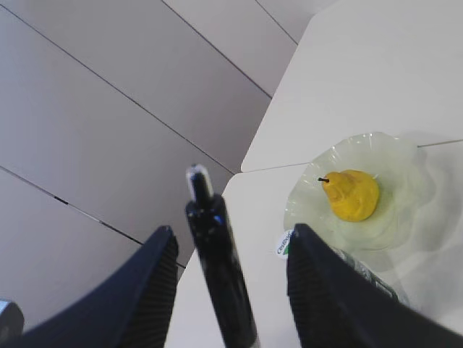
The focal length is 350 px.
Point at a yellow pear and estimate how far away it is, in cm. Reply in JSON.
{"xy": [351, 190], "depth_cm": 48.7}
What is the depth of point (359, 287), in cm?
8.0
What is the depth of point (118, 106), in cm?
126.7
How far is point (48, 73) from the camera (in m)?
1.159
